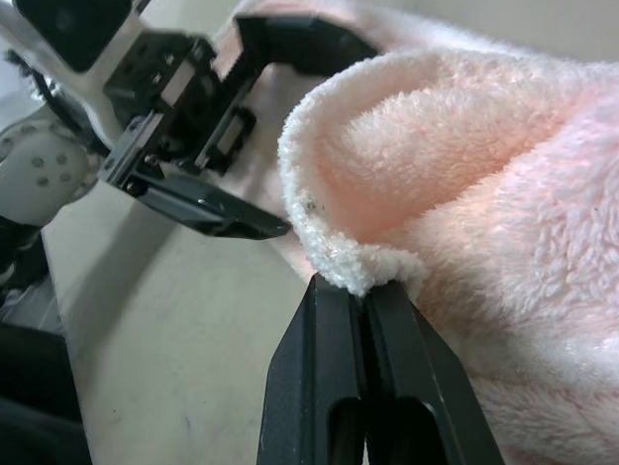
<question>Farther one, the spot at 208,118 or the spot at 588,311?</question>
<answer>The spot at 208,118 is the farther one.</answer>
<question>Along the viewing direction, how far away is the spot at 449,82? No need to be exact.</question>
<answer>The camera is 10 cm from the spot at 449,82.</answer>
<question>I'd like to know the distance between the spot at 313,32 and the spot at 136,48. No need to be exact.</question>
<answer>The distance is about 8 cm.</answer>
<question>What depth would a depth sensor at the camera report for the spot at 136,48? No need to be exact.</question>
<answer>I'd estimate 17 cm.</answer>
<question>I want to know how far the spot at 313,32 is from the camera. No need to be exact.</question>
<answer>The spot at 313,32 sits about 17 cm away.</answer>
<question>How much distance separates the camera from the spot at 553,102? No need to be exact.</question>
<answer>Around 9 cm.</answer>
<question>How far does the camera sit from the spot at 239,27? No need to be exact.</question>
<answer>Somewhere near 19 cm.</answer>
